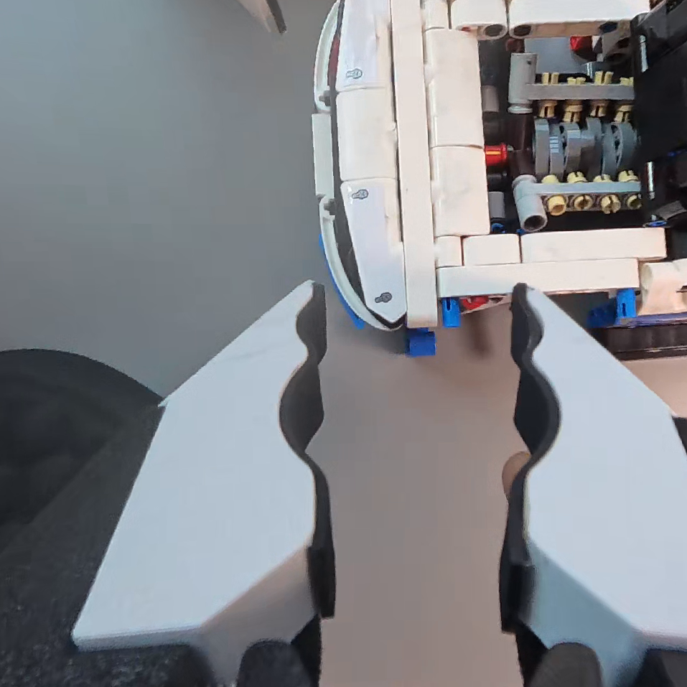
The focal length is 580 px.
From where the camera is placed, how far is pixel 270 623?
0.070 metres

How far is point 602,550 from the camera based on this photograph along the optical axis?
0.066 m

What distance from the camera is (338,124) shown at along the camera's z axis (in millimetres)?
156

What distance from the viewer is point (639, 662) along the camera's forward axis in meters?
0.059

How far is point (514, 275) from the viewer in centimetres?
14.8

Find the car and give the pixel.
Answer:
[520,271]

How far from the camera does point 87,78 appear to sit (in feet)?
0.665

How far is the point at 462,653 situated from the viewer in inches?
7.41
